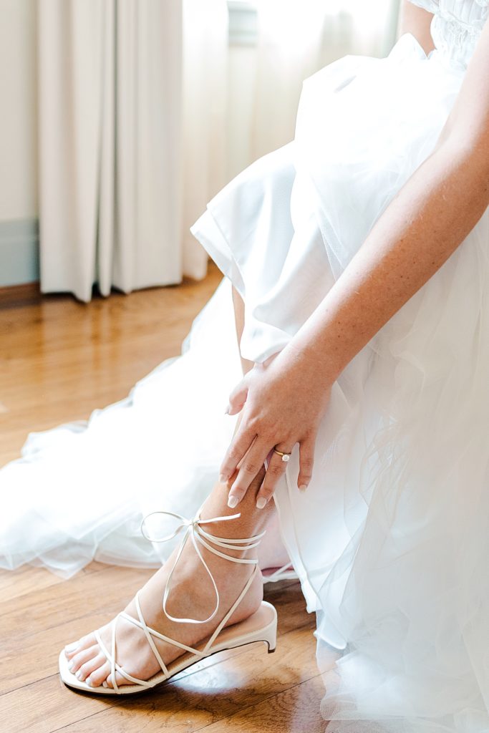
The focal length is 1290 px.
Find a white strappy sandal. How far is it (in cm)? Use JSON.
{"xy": [206, 648], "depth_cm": 138.7}
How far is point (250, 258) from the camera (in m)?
1.362
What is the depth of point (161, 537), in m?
1.608
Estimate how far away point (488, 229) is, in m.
1.287
